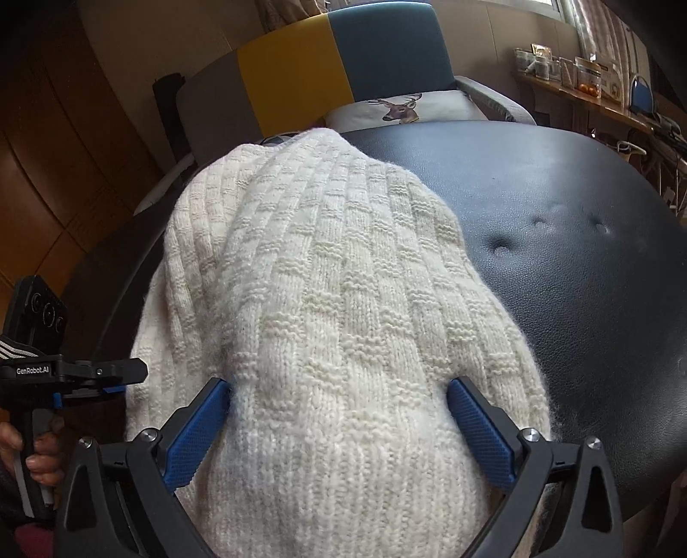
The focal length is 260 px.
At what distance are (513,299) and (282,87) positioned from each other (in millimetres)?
1009

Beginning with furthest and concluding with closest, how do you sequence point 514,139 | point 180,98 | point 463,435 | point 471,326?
point 180,98
point 514,139
point 471,326
point 463,435

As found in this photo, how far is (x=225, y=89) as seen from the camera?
0.73 metres

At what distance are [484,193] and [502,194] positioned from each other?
0.064ft

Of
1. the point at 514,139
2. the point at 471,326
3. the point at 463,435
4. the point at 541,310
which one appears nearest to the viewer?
the point at 463,435

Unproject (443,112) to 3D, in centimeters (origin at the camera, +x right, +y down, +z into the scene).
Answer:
(29.5, -52.1, 55.8)

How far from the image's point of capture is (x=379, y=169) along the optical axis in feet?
0.73

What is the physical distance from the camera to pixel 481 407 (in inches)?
3.22

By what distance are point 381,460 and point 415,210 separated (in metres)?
0.17

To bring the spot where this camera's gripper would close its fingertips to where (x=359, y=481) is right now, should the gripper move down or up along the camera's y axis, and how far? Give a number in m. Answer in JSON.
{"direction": "down", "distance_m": 0.024}

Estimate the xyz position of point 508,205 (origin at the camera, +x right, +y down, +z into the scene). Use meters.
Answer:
(0.164, -0.090, 0.205)

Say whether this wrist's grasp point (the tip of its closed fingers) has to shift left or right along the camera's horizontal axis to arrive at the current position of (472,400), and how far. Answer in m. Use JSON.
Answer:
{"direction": "right", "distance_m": 0.051}

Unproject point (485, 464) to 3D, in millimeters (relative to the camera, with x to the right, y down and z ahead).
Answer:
(52, 58, 69)

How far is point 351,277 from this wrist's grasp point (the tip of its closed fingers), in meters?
0.05

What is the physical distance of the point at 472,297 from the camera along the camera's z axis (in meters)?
0.13

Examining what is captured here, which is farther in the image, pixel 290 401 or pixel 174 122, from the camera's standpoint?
pixel 174 122

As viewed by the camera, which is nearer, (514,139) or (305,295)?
(305,295)

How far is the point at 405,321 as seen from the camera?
12.2 centimetres

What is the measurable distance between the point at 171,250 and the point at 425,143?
1.158 ft

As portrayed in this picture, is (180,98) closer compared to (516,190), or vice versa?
(516,190)

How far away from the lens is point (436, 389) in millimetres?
104

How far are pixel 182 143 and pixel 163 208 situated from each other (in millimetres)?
745

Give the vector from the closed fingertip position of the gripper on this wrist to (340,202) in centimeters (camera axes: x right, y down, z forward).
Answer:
(0.0, -10.7, 5.5)

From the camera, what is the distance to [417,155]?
299 millimetres

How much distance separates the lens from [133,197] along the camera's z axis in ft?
3.59

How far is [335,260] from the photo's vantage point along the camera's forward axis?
143 millimetres

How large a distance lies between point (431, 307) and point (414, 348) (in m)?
0.03
